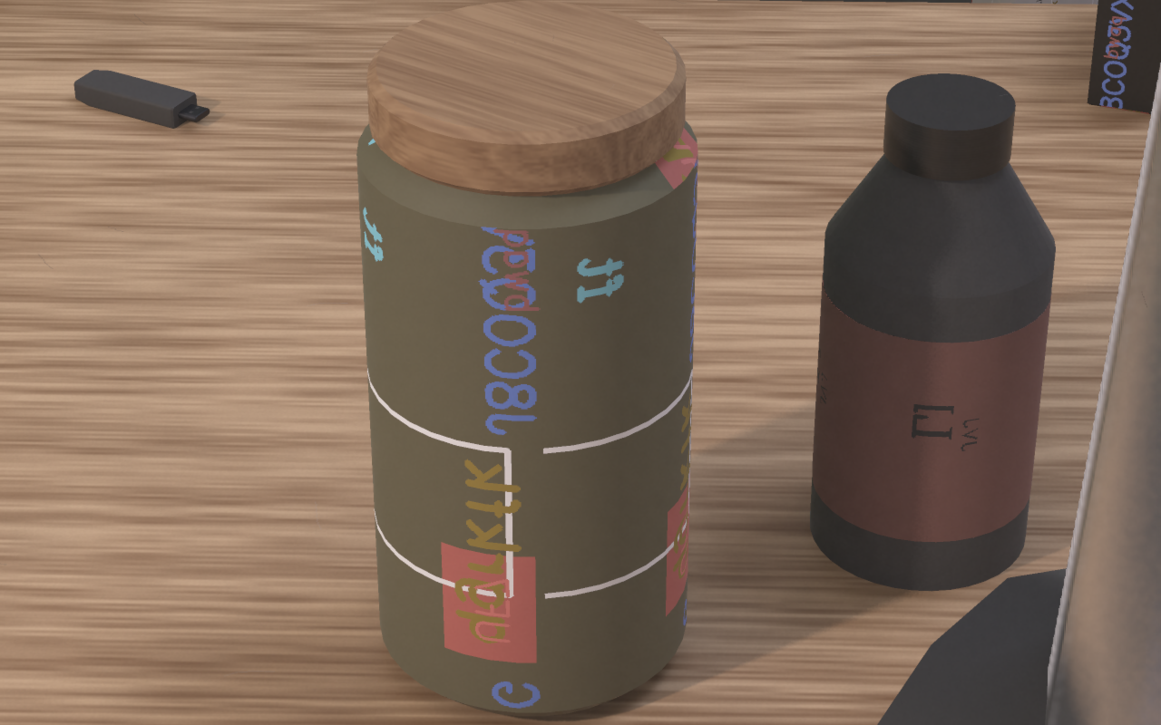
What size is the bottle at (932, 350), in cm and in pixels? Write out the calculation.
True size ≈ 12.9 cm
Opposite edges: (918, 590), (950, 74)
Size in pixels = √((950 − 918)² + (590 − 74)²) = 517 px
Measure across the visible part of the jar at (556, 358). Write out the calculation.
True size ≈ 7.2 cm
Opposite edges: (366, 358), (692, 358)
Size in pixels = 692 − 366 = 326 px
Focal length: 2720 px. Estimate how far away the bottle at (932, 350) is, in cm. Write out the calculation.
Distance = focal length × true size ÷ size in pixels = 2720 × 12.9 ÷ 517 = 67.9 cm
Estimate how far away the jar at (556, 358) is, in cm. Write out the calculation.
Distance = focal length × true size ÷ size in pixels = 2720 × 7.2 ÷ 326 = 60.1 cm
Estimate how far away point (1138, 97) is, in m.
0.90
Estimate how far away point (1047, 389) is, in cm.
75.5
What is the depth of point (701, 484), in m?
0.71
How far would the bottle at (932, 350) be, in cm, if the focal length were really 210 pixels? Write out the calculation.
Distance = focal length × true size ÷ size in pixels = 210 × 12.9 ÷ 517 = 5.2 cm
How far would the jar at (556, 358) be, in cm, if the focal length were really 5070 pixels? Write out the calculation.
Distance = focal length × true size ÷ size in pixels = 5070 × 7.2 ÷ 326 = 112.0 cm
